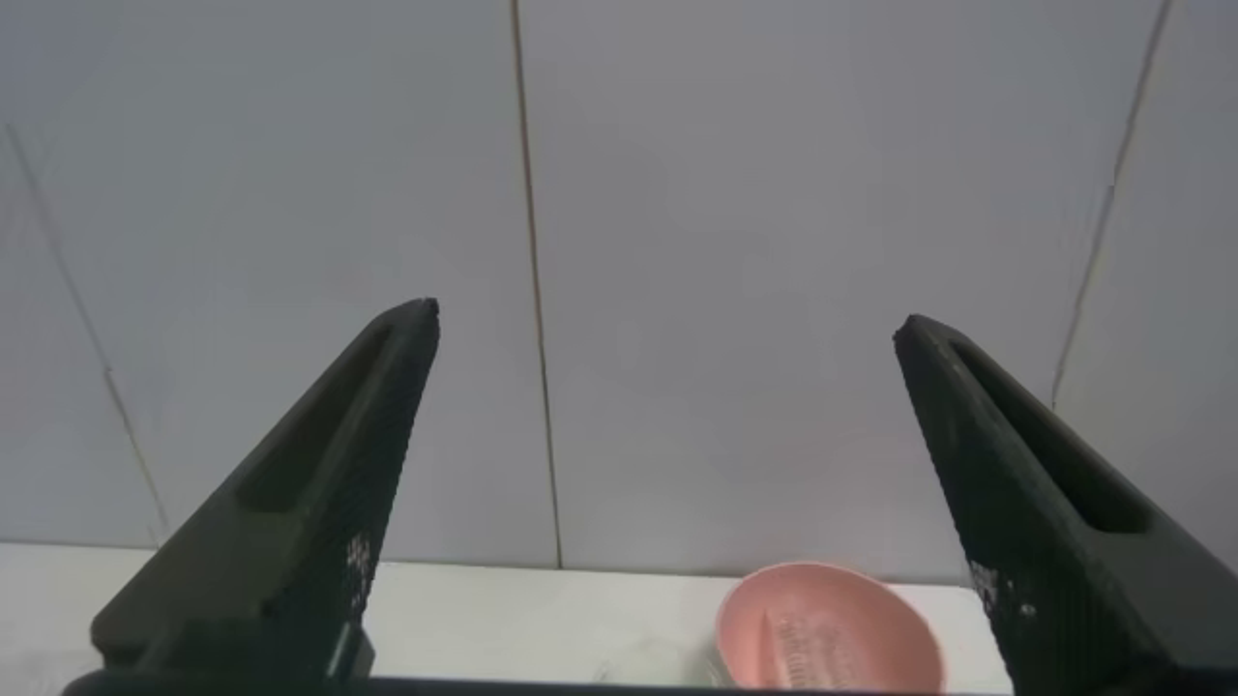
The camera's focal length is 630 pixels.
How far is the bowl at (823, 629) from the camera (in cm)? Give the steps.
Real size ≈ 14.9 cm
Edges: (716, 624), (929, 629)
Apparent size = √((929 - 716)² + (629 - 624)²) = 213 px
Depth = focal length × real size / apparent size = 630 × 14.9 / 213 = 44.1 cm
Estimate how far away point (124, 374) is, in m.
0.552
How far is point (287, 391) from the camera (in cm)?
54.5
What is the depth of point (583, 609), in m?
0.557
